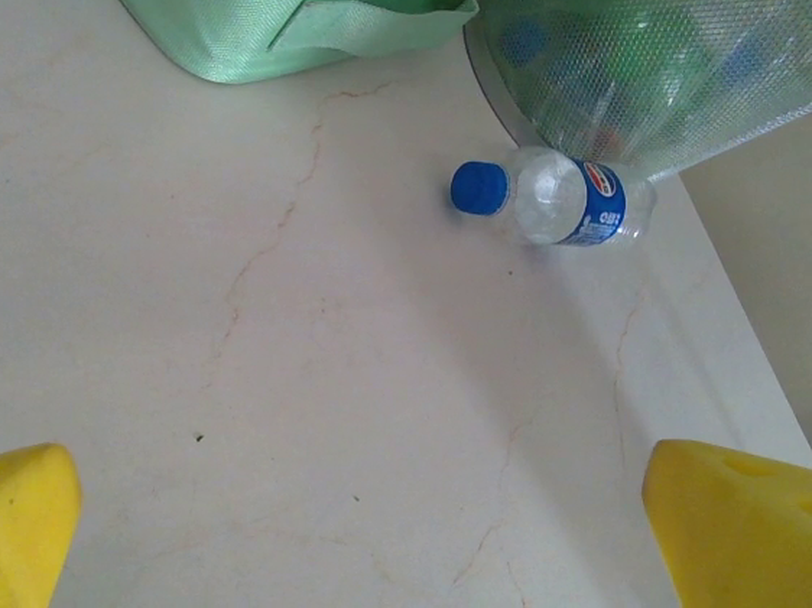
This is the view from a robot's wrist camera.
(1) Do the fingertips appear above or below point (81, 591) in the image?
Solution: The fingertips appear above point (81, 591) in the image.
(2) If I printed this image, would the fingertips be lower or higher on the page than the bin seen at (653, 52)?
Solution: In the image, the fingertips appear lower than the bin seen at (653, 52).
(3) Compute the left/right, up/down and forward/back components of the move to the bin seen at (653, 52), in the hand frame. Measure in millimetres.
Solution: 180 mm right, 38 mm up and 295 mm forward, relative to the hand.
